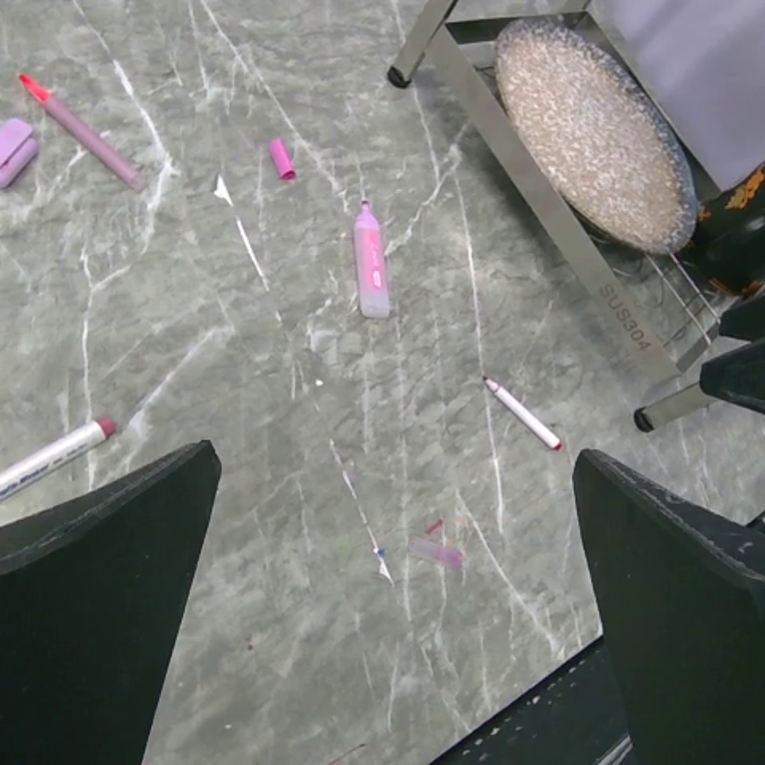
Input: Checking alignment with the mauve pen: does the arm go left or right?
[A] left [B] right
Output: A
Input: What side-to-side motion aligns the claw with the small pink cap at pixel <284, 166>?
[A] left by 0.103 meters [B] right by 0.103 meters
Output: A
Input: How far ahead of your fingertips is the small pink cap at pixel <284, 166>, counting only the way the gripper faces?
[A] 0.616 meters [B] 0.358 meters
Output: B
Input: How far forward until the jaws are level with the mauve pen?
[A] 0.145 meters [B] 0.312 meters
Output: B
